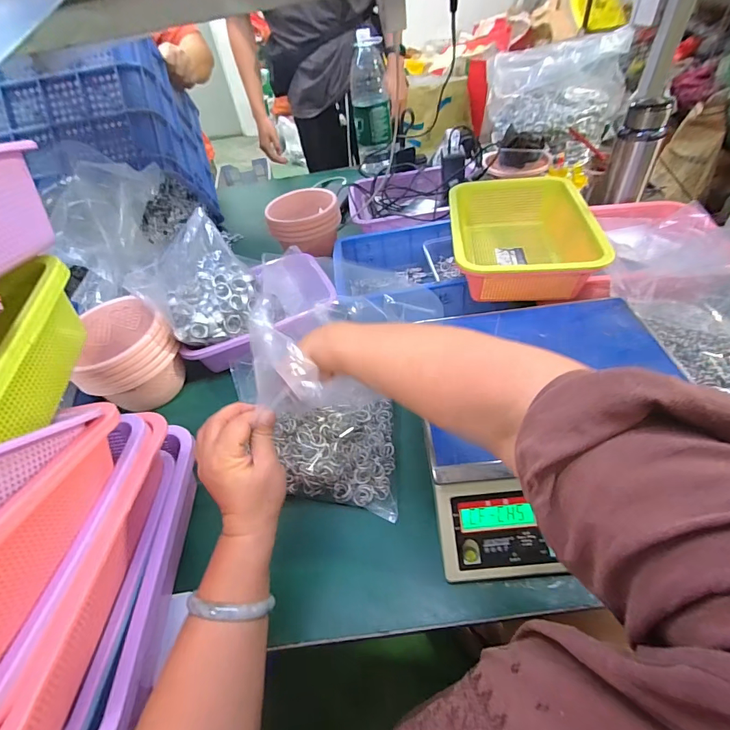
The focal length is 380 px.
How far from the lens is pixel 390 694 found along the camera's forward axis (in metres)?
0.886

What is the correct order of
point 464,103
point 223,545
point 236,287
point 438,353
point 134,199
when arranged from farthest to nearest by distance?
point 464,103 > point 134,199 > point 236,287 > point 223,545 > point 438,353

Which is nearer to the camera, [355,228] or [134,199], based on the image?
[134,199]

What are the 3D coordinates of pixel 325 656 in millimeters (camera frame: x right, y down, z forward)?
(-96, 702, 925)

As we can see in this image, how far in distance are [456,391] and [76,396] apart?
0.551 metres

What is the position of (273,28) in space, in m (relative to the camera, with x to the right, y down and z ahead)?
(-0.254, -0.931, 1.063)

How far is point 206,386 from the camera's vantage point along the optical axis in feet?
2.061

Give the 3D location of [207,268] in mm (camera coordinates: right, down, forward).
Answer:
(-225, -138, 549)

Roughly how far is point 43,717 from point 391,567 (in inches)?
11.36

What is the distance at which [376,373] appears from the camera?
12.74 inches

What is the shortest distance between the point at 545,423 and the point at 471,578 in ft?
0.812

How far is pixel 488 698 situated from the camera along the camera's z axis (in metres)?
0.225

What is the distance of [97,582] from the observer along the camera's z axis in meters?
0.317

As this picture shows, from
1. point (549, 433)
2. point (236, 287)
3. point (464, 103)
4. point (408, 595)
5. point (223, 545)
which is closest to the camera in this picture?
point (549, 433)

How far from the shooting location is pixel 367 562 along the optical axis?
1.362 ft

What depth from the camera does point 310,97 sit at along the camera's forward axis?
1.177 meters

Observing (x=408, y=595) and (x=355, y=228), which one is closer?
(x=408, y=595)

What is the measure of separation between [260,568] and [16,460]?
0.187m

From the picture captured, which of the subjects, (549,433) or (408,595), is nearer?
(549,433)

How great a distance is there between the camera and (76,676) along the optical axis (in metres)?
0.287

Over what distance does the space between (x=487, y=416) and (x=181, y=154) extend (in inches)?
32.59

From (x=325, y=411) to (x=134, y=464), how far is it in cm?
22.7

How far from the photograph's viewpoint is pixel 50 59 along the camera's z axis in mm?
627
